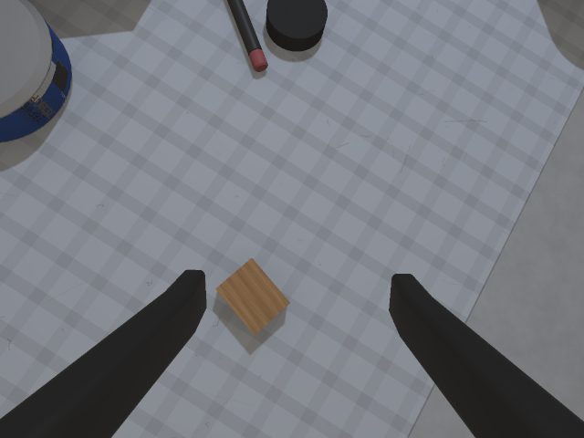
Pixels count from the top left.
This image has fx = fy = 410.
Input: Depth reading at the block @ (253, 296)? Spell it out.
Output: two hundred twenty-eight millimetres
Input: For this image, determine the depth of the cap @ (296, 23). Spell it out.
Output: two hundred sixty-four millimetres
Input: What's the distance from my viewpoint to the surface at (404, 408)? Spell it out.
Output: two hundred forty-three millimetres
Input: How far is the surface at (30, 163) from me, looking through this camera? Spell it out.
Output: two hundred forty-six millimetres
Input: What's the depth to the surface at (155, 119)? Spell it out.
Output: two hundred fifty-nine millimetres
